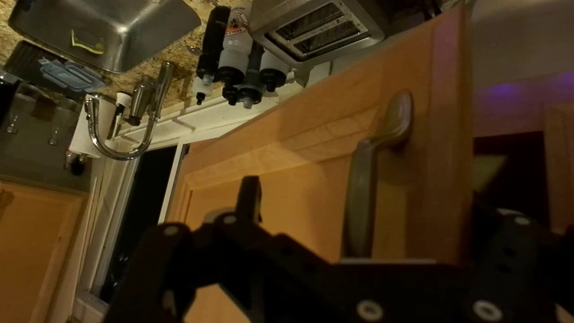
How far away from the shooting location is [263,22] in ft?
2.15

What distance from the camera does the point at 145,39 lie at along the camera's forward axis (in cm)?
140.5

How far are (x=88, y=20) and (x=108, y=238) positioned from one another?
1032 mm

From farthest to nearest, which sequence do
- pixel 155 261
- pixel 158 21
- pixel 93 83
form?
1. pixel 93 83
2. pixel 158 21
3. pixel 155 261

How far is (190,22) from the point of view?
111.3cm

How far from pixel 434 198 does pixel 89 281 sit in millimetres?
1911

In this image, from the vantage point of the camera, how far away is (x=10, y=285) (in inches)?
63.10

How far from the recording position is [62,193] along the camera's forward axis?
1.79 meters

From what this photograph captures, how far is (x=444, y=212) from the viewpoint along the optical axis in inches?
5.19

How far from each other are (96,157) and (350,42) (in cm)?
163.9

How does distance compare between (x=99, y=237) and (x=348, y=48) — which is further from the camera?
(x=99, y=237)

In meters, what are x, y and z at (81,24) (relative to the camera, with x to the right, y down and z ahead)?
(-0.914, -0.606, 1.453)

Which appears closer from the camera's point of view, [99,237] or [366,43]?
[366,43]

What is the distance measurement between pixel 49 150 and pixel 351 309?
7.327ft

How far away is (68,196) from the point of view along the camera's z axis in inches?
71.40

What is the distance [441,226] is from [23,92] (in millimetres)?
2243

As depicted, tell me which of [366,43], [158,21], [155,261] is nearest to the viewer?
[155,261]

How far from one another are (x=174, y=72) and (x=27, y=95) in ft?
3.32

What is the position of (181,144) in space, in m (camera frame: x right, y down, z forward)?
(-0.463, -0.075, 1.419)

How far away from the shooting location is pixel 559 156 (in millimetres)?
189

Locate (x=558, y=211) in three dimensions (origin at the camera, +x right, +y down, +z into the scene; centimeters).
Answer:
(14.9, 2.7, 18.2)

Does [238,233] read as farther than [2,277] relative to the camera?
No

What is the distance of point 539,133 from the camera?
0.21 m
